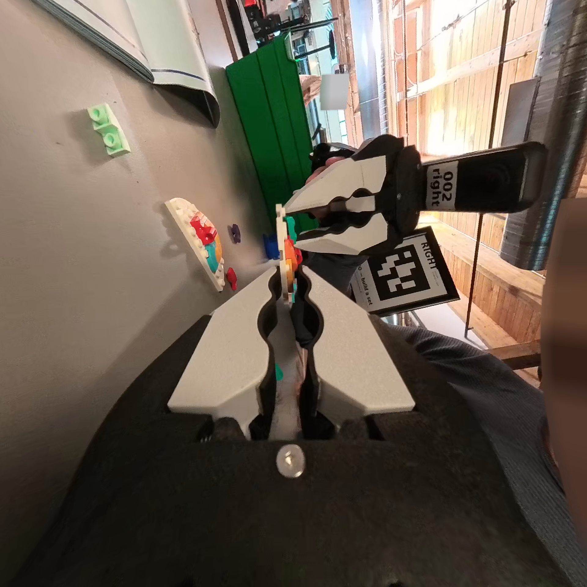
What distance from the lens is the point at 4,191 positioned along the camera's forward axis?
0.062 m

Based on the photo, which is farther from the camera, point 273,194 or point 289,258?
point 273,194

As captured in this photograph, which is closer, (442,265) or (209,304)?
(209,304)

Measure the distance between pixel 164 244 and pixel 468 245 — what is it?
521.7 cm

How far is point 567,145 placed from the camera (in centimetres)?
177.6

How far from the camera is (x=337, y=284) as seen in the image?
0.338m

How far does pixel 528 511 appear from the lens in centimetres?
22.6

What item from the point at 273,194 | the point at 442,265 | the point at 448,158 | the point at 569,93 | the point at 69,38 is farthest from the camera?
the point at 569,93

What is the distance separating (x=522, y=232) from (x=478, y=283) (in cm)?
247.2

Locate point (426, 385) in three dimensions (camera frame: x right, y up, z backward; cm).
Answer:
(3.8, -2.6, -7.0)

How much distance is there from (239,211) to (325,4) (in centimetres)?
696.9

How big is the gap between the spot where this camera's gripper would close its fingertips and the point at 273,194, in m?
0.335

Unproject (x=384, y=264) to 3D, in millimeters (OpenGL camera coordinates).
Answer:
(286, 91, -776)

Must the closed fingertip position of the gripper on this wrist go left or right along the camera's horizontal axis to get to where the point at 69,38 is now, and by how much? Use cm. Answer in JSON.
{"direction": "left", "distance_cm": 8.6}

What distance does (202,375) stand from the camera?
72 millimetres

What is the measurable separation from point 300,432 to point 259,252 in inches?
9.12

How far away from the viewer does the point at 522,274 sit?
3.291 metres

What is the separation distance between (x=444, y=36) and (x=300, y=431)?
19.719 feet

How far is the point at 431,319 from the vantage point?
480.5 cm

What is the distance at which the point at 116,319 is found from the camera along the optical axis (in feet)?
0.283

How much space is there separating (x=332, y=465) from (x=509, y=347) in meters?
3.375

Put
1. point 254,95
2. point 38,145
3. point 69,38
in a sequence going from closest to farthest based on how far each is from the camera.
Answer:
point 38,145 → point 69,38 → point 254,95

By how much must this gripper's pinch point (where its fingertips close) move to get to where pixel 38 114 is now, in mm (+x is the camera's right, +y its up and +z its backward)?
(-78, 40, 77)

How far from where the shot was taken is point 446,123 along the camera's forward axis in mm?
4352

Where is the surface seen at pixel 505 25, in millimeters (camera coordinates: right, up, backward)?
(1947, 2467, -2265)

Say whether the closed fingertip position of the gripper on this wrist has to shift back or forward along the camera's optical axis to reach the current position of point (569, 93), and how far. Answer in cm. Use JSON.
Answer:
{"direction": "forward", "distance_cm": 150.0}

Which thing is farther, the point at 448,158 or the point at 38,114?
the point at 448,158
